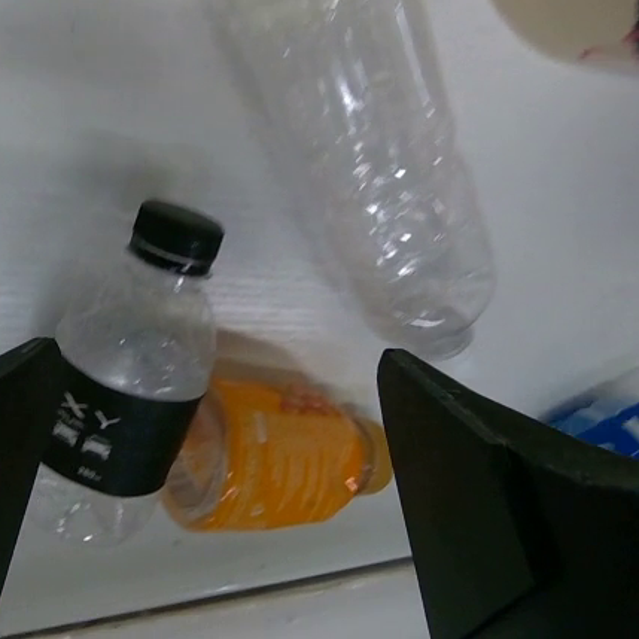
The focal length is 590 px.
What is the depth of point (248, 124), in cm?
23.8
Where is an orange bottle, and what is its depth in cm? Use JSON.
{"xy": [274, 458], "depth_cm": 23.5}
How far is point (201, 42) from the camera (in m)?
0.220
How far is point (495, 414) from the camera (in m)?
0.095
